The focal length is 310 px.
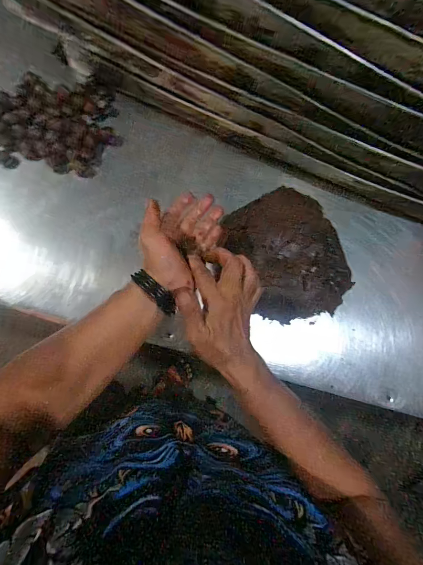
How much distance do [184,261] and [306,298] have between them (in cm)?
27.1

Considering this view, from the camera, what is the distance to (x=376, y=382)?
55.6 centimetres

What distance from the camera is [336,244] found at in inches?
20.67

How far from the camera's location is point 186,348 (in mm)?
339

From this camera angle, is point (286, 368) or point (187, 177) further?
point (187, 177)

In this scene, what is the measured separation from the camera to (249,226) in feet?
1.65

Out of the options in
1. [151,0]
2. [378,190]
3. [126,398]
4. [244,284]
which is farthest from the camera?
[378,190]

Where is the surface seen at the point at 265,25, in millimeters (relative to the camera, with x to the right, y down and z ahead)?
(89, -424, 515)

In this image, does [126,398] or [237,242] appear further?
[237,242]

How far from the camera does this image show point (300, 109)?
0.58m

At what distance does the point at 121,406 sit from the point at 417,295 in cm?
53.6

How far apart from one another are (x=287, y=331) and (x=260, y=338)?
0.05m

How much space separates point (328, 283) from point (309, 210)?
13.1 cm

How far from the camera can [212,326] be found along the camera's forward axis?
33.7 cm

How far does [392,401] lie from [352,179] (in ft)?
1.35

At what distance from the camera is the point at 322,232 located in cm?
51.7

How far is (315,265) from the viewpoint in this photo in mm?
528

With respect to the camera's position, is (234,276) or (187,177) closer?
(234,276)

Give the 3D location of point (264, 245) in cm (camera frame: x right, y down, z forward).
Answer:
(8.6, -6.0, 50.7)

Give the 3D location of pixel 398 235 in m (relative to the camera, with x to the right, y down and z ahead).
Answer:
(0.347, -0.087, 0.578)

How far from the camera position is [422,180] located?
0.53 metres

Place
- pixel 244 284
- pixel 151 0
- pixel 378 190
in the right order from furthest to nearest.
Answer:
pixel 378 190 → pixel 151 0 → pixel 244 284

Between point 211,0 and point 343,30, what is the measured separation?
0.21 m
